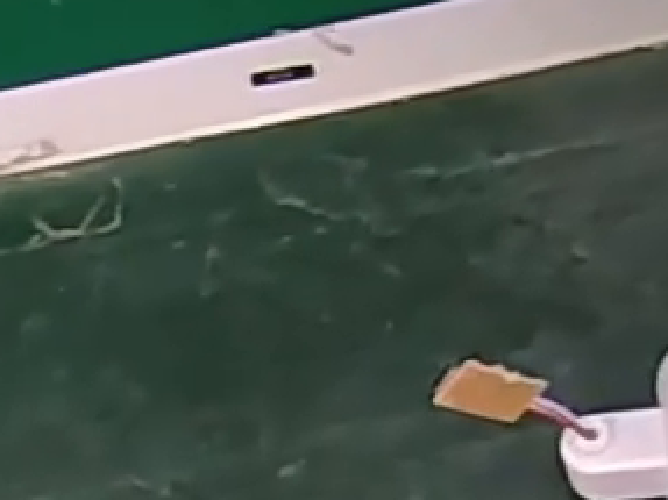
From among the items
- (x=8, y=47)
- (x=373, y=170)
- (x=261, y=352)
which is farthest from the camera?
(x=8, y=47)

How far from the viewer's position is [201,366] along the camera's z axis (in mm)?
433

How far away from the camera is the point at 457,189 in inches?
18.78

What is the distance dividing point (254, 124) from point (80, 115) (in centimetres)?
6.2

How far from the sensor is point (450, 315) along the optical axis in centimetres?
44.6

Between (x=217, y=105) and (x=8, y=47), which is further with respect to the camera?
(x=8, y=47)

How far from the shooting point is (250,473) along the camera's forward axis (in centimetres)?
41.0

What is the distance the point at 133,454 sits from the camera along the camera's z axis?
413 millimetres

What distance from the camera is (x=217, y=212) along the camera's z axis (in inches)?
18.49

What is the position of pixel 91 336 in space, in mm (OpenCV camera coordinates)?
(-77, 27, 438)

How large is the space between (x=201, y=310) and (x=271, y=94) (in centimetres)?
9.5

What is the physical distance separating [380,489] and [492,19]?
19.4cm

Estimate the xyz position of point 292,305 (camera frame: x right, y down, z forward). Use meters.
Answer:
(-0.014, 0.018, 0.449)

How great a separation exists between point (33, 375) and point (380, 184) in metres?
0.135

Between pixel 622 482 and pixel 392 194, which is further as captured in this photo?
pixel 392 194

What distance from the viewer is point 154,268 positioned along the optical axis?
17.93 inches

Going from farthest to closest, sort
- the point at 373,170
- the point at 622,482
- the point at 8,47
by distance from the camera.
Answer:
1. the point at 8,47
2. the point at 373,170
3. the point at 622,482

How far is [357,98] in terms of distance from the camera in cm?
50.1

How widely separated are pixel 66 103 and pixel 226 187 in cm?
6.9

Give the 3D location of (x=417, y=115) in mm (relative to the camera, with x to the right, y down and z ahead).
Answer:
(30, -48, 497)

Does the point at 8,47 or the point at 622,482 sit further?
the point at 8,47

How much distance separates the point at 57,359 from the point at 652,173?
0.688 feet

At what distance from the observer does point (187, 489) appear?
40.7cm
